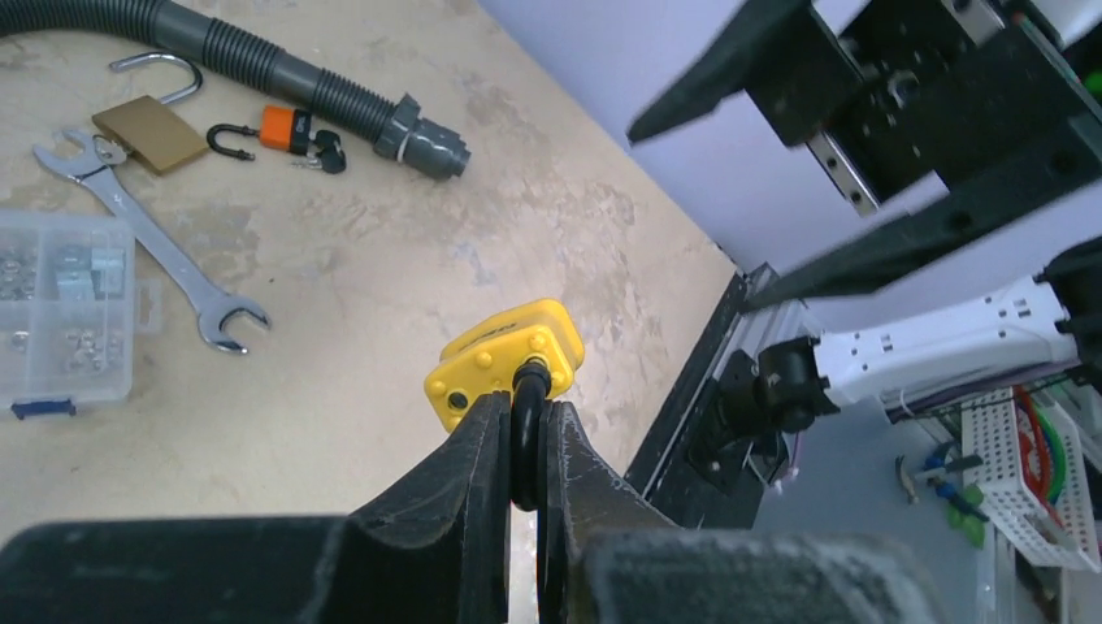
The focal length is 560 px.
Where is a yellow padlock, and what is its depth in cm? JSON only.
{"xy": [529, 332], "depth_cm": 17.0}
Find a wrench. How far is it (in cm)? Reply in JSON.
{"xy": [86, 169], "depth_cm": 43.9}
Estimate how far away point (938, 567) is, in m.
0.762
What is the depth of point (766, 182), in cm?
80.0
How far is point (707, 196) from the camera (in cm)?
85.5
